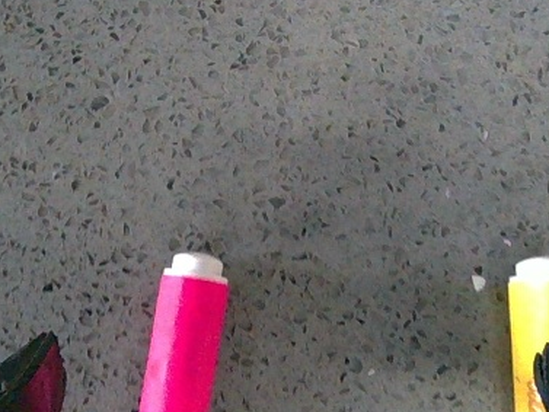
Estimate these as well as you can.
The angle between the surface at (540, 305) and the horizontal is 30 deg.
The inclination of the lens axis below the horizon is 78 deg.
